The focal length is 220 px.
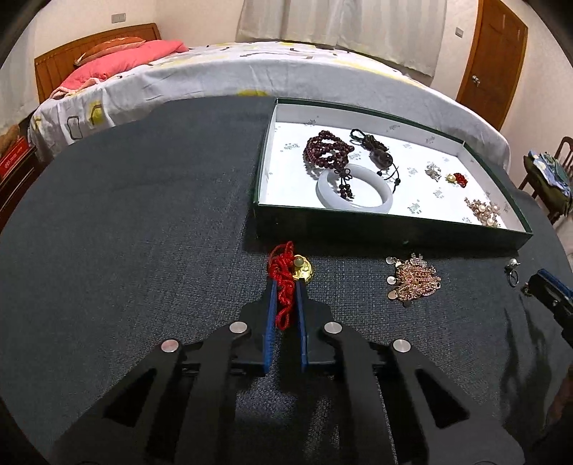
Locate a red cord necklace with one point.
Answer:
(282, 286)

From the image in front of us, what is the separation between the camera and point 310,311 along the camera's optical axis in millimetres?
91

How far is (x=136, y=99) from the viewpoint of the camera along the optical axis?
43.5 cm

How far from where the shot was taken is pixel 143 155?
0.703 ft

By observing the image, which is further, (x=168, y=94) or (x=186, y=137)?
(x=168, y=94)

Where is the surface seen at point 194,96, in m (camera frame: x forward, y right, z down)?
(0.440, -0.230, -0.336)

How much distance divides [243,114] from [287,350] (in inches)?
12.30

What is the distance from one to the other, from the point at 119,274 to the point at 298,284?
0.12 m

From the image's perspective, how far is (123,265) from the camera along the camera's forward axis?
0.12 meters

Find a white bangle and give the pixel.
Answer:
(355, 188)

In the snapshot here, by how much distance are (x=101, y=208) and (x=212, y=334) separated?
0.607ft

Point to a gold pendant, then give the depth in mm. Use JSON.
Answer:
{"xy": [304, 270], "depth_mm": 133}

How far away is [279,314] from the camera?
112 millimetres

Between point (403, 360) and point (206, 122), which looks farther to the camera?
point (206, 122)

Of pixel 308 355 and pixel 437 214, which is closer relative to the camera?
pixel 308 355

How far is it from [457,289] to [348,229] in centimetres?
10.9

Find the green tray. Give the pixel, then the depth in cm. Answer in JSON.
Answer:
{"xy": [394, 233], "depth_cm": 13.7}

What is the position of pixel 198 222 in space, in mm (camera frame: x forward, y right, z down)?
(156, -67, -7)

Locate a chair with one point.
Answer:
(553, 199)

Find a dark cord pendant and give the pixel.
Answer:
(375, 150)

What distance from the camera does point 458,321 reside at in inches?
4.57

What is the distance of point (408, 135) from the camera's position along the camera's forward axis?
278 mm

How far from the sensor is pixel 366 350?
0.06m
